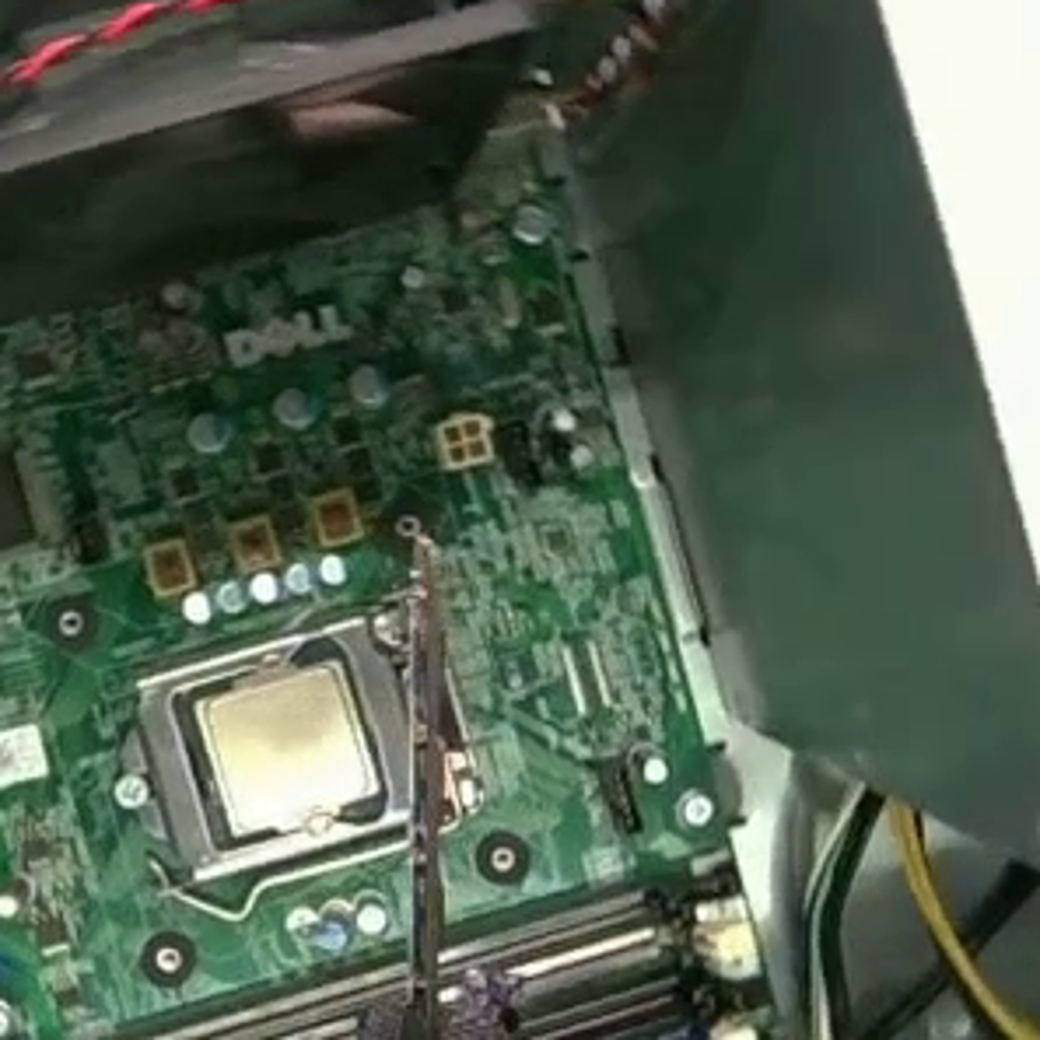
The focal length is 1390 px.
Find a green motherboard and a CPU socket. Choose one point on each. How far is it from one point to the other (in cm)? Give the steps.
Green motherboard: at (57, 579), depth ~ 29.6 cm
CPU socket: at (274, 744), depth ~ 29.3 cm
Offset across the image ~ 5.8 cm
Depth offset = 29.6 - 29.3 = 0.3 cm
Straight-line distance = sqrt(offset across the image**2 + depth offset**2) = sqrt(5.8**2 + 0.3**2) = 5.8 cm
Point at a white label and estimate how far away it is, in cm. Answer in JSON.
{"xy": [12, 754], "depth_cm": 29.6}
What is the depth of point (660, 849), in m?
0.302
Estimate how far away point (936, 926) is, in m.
0.272
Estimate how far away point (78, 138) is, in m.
0.154
